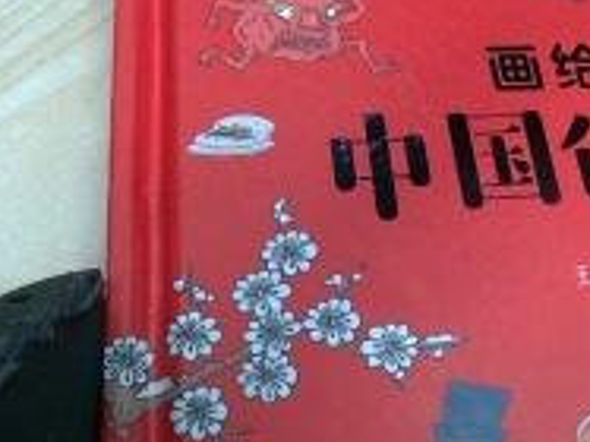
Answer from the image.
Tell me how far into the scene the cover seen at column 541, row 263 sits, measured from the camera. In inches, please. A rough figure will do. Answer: 4 in
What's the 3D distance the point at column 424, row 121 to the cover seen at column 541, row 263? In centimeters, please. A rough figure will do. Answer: 3 cm
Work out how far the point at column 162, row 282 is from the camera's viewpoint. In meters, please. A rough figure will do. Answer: 0.09 m
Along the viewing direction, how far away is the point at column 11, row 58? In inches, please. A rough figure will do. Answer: 5 in
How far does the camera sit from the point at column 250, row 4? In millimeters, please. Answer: 110 mm
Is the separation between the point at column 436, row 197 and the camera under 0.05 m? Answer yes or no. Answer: no
